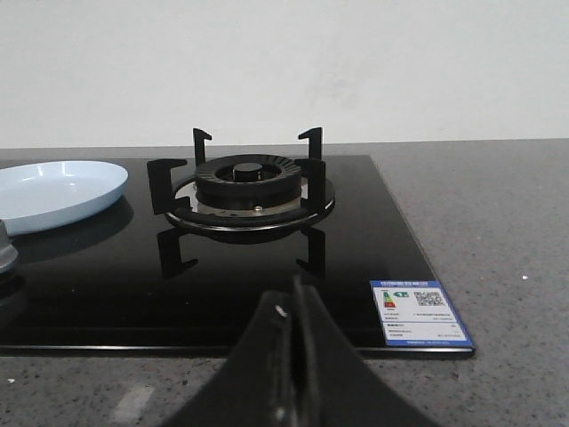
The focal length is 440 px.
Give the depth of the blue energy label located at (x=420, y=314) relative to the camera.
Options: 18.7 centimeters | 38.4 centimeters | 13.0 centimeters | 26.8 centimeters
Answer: 26.8 centimeters
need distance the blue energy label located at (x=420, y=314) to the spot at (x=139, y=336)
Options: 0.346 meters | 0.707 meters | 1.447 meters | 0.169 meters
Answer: 0.169 meters
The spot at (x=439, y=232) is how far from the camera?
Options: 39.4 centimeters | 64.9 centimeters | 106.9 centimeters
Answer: 39.4 centimeters
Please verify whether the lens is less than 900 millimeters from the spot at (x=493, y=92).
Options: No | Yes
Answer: Yes
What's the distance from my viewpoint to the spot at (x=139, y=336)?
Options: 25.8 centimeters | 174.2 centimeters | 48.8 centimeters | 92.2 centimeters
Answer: 25.8 centimeters
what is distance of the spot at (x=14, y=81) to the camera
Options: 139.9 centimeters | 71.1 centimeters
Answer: 71.1 centimeters
